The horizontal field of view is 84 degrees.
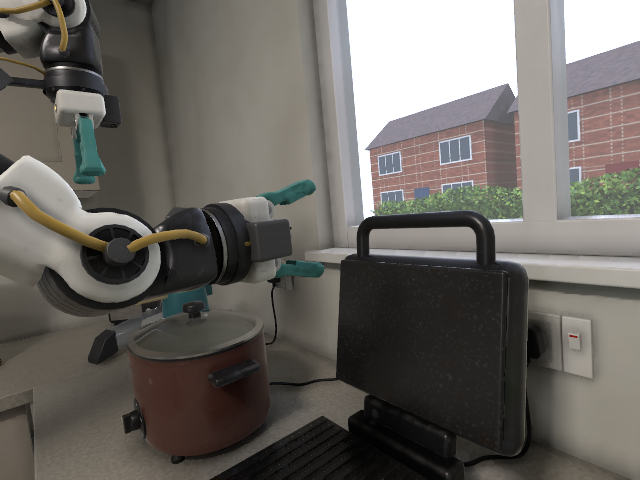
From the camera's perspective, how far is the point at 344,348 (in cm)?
59.3

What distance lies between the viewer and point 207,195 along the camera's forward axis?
1.443 metres

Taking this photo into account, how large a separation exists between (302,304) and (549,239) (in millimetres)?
644

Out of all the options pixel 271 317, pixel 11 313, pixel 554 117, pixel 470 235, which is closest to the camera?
pixel 554 117

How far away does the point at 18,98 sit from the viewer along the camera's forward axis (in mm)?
1140

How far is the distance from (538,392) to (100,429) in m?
0.805

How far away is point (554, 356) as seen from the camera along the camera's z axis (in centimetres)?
51.8

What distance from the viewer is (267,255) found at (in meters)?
0.281

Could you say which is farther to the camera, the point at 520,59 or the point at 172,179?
the point at 172,179

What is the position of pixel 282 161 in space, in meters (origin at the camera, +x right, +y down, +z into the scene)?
(-0.107, -0.223, 1.005)

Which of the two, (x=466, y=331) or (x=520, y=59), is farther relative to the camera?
(x=520, y=59)

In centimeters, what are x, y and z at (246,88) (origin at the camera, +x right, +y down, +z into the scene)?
(-23.0, -47.4, 110.6)

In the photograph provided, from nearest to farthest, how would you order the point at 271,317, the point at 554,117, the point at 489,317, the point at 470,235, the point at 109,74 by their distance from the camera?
the point at 489,317
the point at 554,117
the point at 470,235
the point at 271,317
the point at 109,74

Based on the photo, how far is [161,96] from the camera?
171.2cm

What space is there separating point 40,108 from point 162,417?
3.798 feet

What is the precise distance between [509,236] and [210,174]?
1.123 m

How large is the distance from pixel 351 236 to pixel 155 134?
1.280 metres

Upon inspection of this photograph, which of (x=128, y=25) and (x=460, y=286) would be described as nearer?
(x=460, y=286)

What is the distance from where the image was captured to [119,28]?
62.87 inches

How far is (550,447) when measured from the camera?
54.2 cm

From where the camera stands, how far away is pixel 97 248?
0.201 metres

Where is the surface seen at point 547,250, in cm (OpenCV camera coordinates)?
(36.1, 1.7, 56.0)

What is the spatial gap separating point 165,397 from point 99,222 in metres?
0.460
